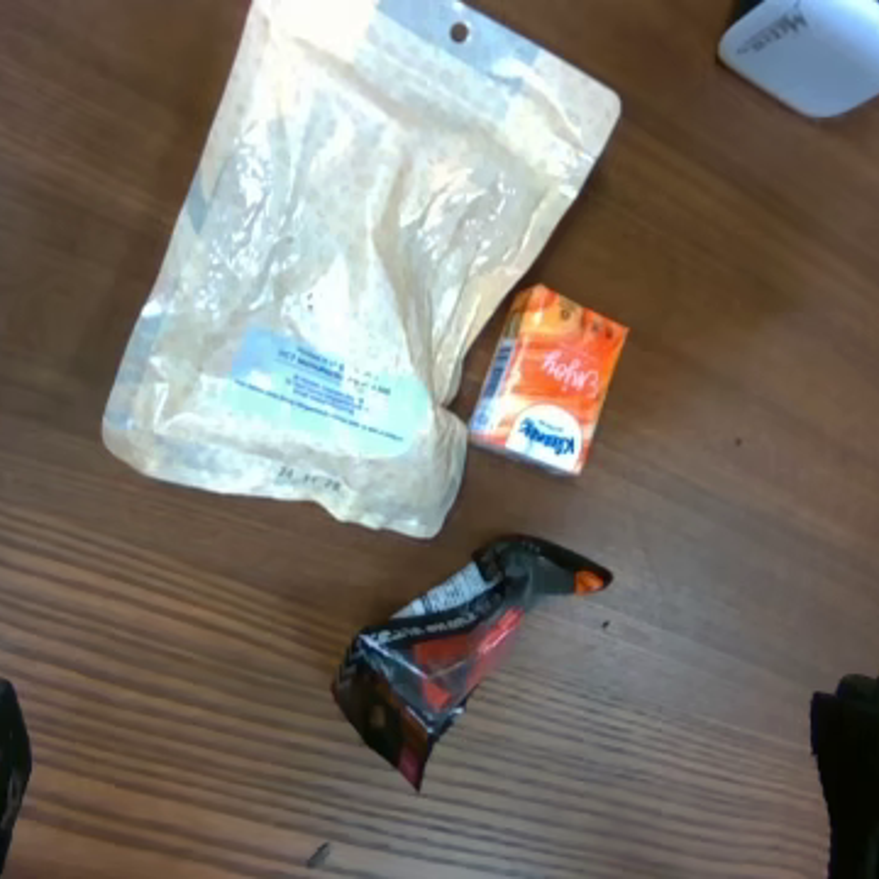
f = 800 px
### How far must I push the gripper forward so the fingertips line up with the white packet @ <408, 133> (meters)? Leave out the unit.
0.277

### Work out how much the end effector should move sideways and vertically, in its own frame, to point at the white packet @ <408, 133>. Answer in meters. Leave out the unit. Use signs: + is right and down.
(-0.009, -0.043)

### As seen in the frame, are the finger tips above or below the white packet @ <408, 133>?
below

